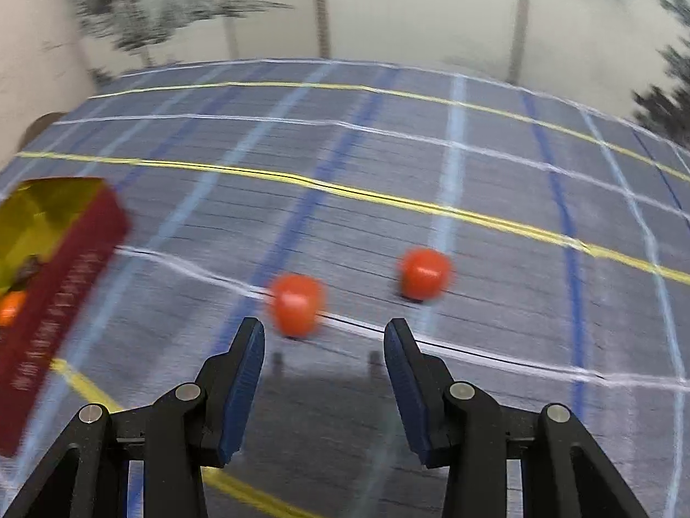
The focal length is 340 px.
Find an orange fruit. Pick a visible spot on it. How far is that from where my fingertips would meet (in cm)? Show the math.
Where the fingertips would meet: pixel (324, 332), depth ≈ 12.9 cm
Orange fruit: pixel (299, 297), depth ≈ 17.1 cm
Ahead = object depth − fingertip depth = 17.1 − 12.9 = 4.2 cm
Right of the fingertips ≈ -1.3 cm
Down from the fingertips ≈ -0.7 cm
Distance = √(ahead² + right² + down²) = √(4.2² + (-1.3)² + (-0.7)²) = 4.5 cm
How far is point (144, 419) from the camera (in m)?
0.067
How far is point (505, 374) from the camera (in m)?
0.155
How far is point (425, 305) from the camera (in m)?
0.191
